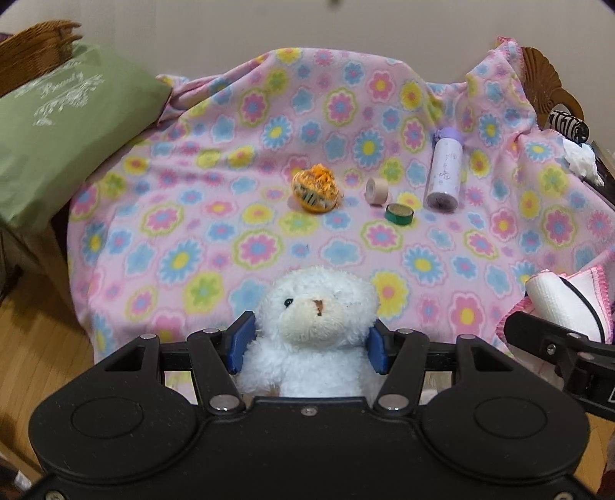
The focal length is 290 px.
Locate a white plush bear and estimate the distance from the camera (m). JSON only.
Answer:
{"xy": [313, 327], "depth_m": 0.113}

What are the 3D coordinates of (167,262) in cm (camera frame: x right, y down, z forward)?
(-19.2, 1.4, 35.0)

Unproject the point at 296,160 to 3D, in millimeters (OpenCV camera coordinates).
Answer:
(-28, -177, 545)

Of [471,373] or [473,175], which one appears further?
[473,175]

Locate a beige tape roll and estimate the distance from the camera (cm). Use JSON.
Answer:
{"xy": [376, 191], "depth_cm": 47.7}

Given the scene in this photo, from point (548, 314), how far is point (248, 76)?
23.44 inches

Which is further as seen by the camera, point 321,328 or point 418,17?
point 418,17

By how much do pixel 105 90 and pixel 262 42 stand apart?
0.340 m

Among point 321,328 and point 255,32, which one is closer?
point 321,328

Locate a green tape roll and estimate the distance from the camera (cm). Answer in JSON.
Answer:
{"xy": [400, 213], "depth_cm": 45.2}

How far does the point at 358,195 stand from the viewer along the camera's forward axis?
524mm

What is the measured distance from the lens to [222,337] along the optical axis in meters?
0.110

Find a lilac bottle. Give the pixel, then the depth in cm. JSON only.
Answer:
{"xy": [444, 171], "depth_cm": 48.5}

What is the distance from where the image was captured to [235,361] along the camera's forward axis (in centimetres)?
10.4

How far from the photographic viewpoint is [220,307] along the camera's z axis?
312 millimetres

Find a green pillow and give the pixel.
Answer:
[58,138]

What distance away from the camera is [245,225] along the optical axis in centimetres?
41.8

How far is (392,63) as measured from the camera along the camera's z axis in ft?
1.573

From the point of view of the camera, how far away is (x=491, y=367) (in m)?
0.076

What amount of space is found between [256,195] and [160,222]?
17.3 centimetres

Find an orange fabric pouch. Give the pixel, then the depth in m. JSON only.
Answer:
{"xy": [317, 191], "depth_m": 0.444}

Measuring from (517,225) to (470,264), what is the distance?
0.503ft

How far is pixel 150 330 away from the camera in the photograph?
290 millimetres
